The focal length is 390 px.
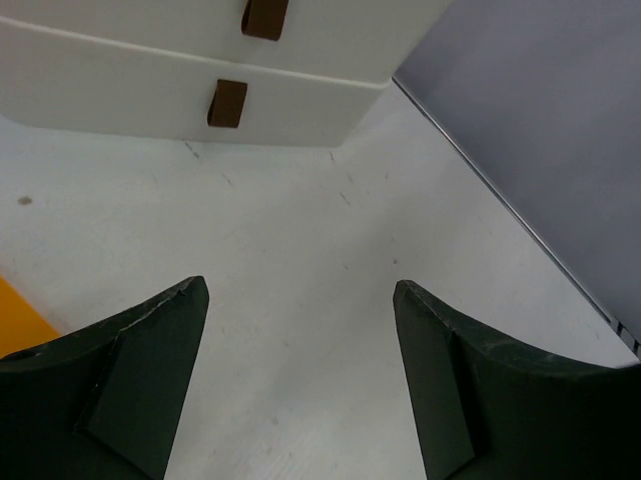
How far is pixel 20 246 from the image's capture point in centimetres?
21.5

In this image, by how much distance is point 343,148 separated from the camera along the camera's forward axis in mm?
371

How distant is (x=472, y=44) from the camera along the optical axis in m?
0.453

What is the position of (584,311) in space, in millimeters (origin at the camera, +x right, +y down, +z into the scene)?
(306, 77, 439)

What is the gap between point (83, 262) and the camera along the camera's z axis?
8.90 inches

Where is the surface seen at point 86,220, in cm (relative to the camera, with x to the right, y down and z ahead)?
(-13.7, -1.4, 23.7)

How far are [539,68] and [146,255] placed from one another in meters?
0.441

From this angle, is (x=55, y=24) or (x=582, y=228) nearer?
(x=55, y=24)

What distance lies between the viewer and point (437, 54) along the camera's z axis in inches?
18.95

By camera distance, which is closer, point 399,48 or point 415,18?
point 415,18

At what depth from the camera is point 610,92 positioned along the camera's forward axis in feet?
1.306

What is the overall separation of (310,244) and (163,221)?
0.357 ft

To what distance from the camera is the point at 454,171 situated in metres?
0.439

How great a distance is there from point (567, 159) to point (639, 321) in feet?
0.767

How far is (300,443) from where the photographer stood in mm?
239

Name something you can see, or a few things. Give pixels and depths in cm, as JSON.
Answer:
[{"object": "bare desk", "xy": [301, 230], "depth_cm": 30.8}]

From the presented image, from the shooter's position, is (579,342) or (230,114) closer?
(230,114)
